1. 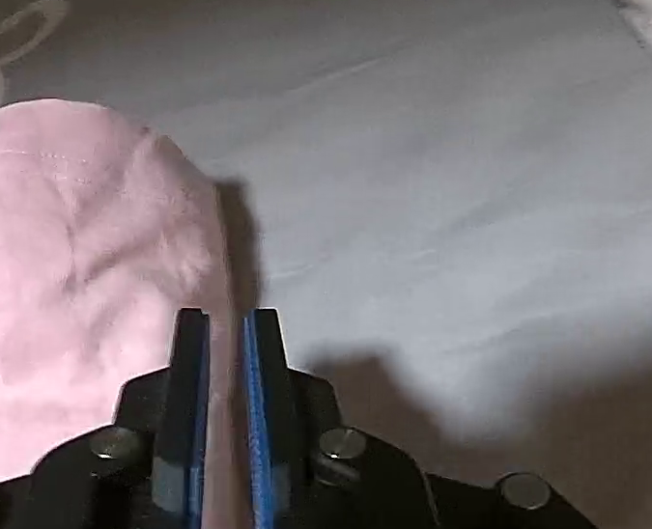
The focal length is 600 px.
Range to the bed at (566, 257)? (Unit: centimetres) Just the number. 17
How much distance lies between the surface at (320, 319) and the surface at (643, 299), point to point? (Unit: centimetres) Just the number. 10
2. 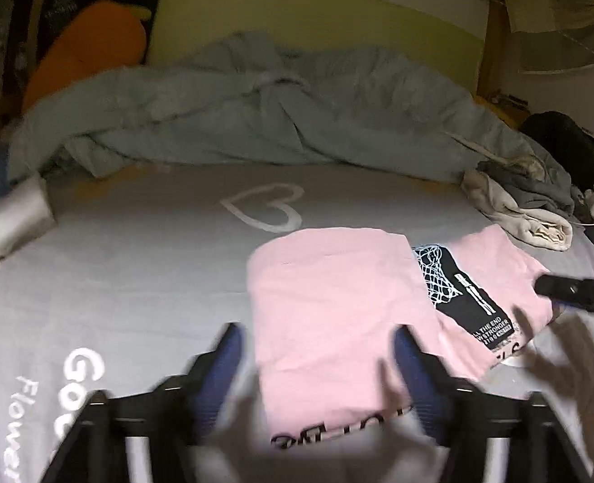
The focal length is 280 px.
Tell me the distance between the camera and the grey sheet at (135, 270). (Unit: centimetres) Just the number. 22
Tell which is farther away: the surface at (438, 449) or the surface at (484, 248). surface at (484, 248)
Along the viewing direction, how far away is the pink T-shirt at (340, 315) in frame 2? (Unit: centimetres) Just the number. 16
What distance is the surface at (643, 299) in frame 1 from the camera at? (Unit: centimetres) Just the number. 16
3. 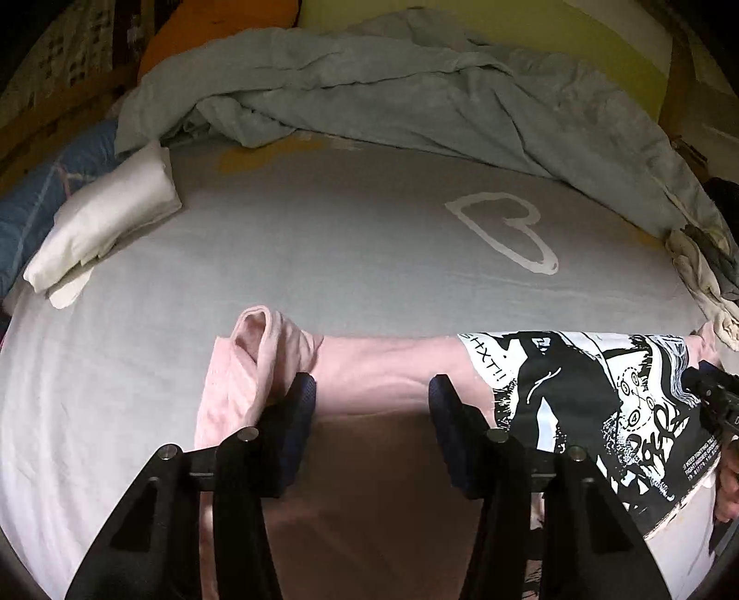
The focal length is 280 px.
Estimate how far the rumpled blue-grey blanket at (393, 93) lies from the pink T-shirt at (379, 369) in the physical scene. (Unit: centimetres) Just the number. 42
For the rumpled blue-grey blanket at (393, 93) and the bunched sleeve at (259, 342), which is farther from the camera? rumpled blue-grey blanket
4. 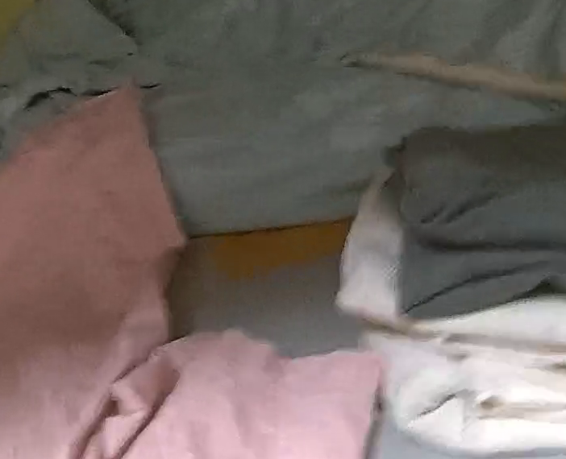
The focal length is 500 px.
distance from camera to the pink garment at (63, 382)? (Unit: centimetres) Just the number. 30
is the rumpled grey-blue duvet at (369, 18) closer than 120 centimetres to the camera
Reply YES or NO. YES
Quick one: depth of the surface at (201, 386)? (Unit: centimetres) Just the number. 25
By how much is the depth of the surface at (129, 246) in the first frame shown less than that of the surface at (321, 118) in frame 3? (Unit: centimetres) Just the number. 19
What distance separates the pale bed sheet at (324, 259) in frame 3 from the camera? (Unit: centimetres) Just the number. 17
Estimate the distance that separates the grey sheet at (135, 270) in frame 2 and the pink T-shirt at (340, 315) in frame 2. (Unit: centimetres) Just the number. 19
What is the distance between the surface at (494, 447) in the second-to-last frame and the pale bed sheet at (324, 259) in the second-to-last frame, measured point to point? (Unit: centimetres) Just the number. 14
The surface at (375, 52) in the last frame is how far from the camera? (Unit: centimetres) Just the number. 46
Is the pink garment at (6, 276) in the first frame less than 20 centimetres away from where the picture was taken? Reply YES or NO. YES
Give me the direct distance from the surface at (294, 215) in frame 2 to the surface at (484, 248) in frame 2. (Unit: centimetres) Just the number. 23
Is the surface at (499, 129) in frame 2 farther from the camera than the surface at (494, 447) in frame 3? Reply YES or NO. YES
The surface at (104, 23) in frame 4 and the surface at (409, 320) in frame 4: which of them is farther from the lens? surface at (104, 23) in frame 4
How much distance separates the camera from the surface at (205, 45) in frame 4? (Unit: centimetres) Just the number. 61
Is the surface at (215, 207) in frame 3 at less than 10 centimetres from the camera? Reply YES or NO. NO
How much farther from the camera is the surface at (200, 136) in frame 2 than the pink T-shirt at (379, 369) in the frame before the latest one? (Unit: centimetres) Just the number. 37
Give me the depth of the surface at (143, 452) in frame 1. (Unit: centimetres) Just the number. 8
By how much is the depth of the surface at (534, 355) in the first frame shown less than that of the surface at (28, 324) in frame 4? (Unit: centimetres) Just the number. 21
